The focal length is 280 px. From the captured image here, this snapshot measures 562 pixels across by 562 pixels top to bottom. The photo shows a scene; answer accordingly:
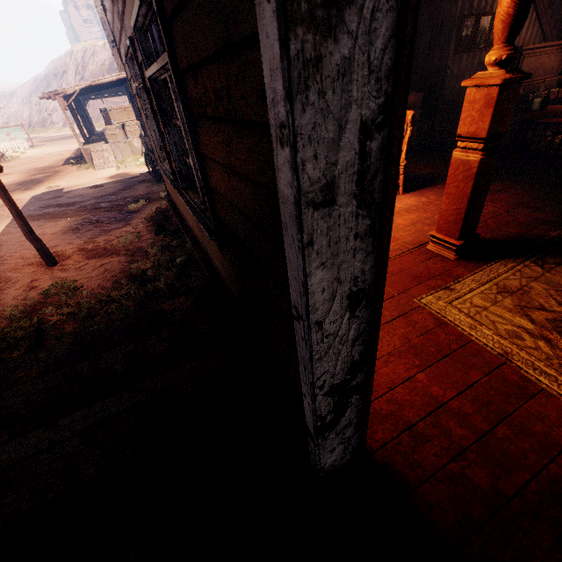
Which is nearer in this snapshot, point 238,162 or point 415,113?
point 238,162

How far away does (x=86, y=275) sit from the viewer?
19.2ft

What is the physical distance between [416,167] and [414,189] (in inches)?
55.8

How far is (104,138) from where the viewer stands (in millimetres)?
19906

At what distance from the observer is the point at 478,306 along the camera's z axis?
8.08ft

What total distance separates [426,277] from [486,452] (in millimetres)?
1720

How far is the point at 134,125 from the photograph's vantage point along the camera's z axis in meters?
17.1

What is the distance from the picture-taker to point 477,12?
19.7 feet

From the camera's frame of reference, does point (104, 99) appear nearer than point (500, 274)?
No

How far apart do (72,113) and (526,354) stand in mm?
23915

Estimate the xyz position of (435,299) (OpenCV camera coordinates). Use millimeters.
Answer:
(1433, 167, 2613)

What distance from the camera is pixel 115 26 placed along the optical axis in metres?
4.04

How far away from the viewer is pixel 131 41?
2.92 metres

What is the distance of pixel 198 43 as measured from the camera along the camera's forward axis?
3.89 feet

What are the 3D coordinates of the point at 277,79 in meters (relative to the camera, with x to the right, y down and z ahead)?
(-0.01, -0.38, 0.53)

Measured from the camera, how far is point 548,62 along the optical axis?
696 cm

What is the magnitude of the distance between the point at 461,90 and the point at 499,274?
655cm

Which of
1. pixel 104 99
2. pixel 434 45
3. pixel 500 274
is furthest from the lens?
pixel 104 99

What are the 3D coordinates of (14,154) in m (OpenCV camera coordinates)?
(-25.56, -12.09, 26.95)

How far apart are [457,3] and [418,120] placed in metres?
2.13

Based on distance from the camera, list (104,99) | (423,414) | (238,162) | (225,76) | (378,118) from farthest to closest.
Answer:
(104,99)
(423,414)
(238,162)
(225,76)
(378,118)

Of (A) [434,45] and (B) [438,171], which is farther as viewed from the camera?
(A) [434,45]

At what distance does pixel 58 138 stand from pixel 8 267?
43.8 metres
